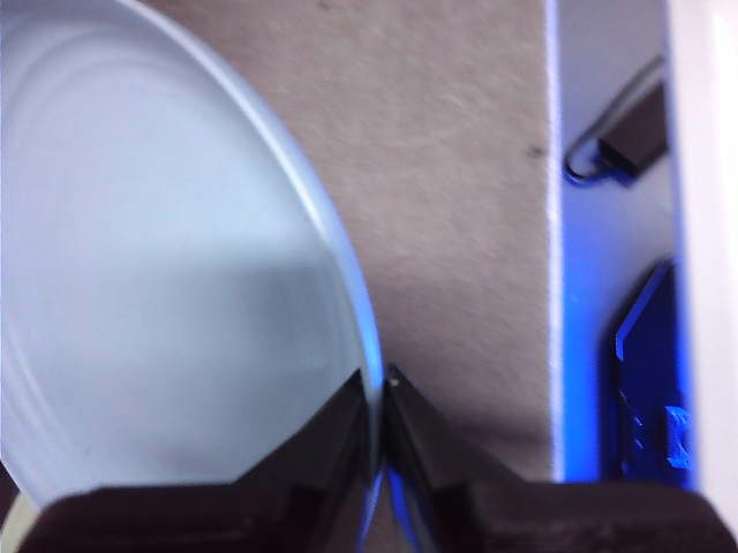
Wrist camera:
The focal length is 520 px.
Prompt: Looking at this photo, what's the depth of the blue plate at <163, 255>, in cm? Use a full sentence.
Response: Along the camera's viewing axis, the blue plate at <163, 255> is 15.8 cm out.

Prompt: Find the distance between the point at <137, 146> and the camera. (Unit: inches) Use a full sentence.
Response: Measured from the camera, the point at <137, 146> is 5.7 in away.

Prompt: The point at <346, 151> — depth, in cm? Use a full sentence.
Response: The point at <346, 151> appears at a camera distance of 28.5 cm.

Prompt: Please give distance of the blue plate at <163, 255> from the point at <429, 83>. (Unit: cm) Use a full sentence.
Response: Taking depth into account, the blue plate at <163, 255> and the point at <429, 83> are 17.9 cm apart.

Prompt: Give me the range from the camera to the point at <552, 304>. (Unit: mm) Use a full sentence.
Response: From where the picture was taken, the point at <552, 304> is about 233 mm away.

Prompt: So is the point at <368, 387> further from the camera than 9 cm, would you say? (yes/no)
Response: Yes

